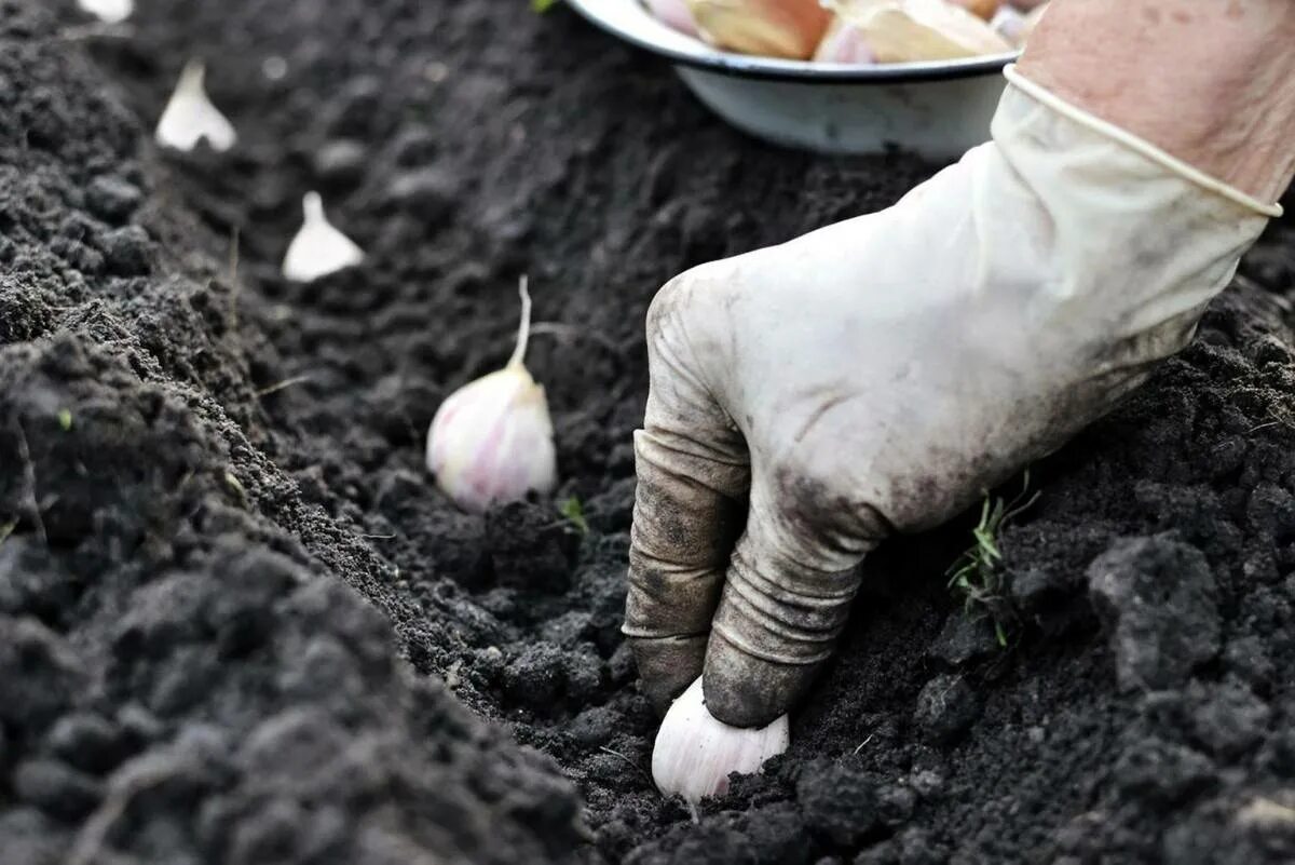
How far is the small green sprout at pixel (989,558) from me, looking through this camera? Answer in cm. Tell me briefly. It's about 45.8 centimetres away.
From the camera, how far is the spot at pixel (1210,179)? Answer in cm. Tell me briefly. Estimated at 43.1 centimetres.
What distance is the spot at pixel (862,501) from the camera at? Answer in cm. Tell me briefly. It's 44.6 centimetres away.
whether the white garlic clove at pixel (494,435) is farther from the viewer than the white rubber glove at pixel (899,381)
Yes or no? Yes.
Depth reading at the spot at pixel (600,174)? Answer in cm. Tell me briefly. It's about 68.7 centimetres away.
Please determine how far apart the small green sprout at pixel (989,558) and the white rubber glove at pixel (899,381) are. Answer in cm. Tell me briefly. Best guess: 4.6 centimetres.
Taking depth into account, what's the distance between the spot at pixel (600,174) and the white garlic clove at pixel (494,435)? Answer in cm. Tell me briefly. They're about 13.9 centimetres apart.
